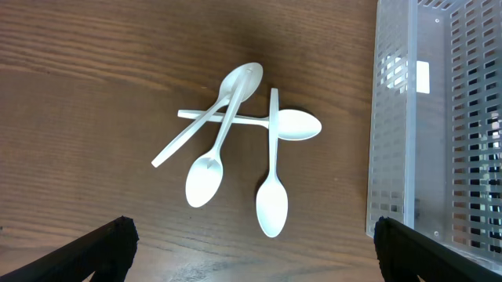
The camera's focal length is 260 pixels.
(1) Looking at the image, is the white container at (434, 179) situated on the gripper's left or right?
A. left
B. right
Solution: B
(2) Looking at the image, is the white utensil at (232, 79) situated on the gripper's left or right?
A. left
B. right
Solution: A
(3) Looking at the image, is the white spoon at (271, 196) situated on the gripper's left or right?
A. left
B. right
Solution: B
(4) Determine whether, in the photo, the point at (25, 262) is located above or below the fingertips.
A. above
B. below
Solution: B
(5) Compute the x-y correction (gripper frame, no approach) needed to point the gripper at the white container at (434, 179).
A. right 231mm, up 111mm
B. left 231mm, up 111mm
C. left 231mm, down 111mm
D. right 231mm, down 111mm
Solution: D
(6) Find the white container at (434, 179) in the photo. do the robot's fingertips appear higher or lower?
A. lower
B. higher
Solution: A
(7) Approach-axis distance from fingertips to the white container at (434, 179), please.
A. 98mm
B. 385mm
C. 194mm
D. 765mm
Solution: C
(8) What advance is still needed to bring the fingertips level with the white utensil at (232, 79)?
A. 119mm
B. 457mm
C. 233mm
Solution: C
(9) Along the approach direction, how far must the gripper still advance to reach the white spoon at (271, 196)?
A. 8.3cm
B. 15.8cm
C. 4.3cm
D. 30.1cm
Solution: B
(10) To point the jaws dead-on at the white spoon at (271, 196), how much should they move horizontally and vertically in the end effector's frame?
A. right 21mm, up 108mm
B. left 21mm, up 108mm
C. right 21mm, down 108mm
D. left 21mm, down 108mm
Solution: C
